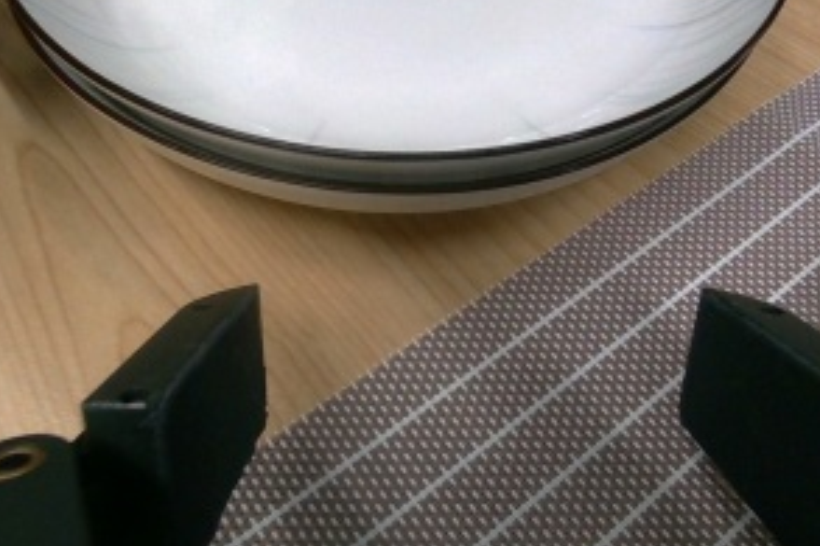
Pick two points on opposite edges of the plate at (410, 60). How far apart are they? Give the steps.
Real size ≈ 12.0 cm
Edges: (71, 88), (720, 88)
Size in the image = 720 - 71 = 649 px
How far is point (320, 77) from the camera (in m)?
0.144
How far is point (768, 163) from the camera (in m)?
0.151
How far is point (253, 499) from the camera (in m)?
0.108
